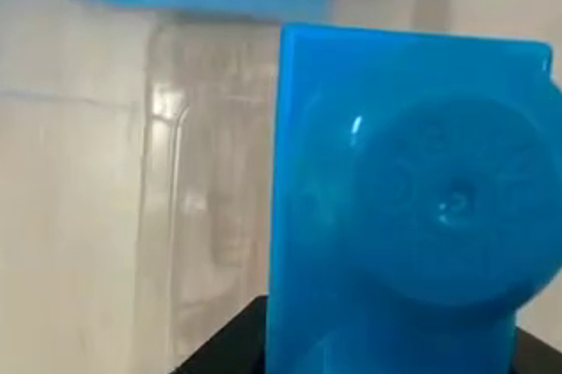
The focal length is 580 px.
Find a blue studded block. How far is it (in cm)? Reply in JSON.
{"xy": [424, 238], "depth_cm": 5.8}
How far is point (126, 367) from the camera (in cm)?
23.6
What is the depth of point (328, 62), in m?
0.07
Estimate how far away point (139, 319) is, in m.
0.23
